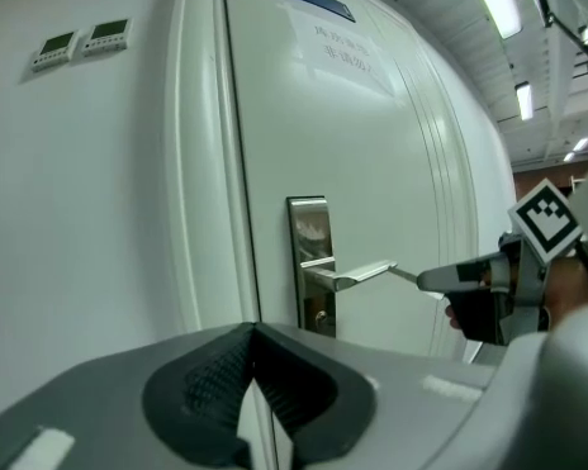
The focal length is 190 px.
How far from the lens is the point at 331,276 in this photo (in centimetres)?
27.3

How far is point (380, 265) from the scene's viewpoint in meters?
0.29

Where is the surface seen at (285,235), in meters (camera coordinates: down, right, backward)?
(0.000, -0.012, -0.281)

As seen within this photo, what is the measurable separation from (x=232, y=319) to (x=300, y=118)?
1.092ft

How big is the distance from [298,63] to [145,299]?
474 mm

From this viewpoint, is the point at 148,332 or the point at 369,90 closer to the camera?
the point at 148,332

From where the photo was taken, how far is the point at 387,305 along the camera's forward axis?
0.39 m

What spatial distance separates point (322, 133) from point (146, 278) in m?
0.35

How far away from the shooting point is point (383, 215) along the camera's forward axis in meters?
0.38

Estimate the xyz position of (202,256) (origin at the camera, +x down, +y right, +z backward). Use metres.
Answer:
(0.027, -0.111, -0.214)

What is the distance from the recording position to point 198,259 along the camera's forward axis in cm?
21.1

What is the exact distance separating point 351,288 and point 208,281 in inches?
9.73

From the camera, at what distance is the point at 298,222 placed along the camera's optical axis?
28.2 cm

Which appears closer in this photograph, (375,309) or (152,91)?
(152,91)

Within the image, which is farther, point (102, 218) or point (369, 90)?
point (369, 90)

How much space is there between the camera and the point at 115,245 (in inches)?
6.79

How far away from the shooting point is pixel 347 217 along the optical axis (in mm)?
337

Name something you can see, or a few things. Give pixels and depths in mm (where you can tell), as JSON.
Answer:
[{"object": "key", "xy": [403, 276]}, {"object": "handle", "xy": [351, 276], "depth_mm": 262}]
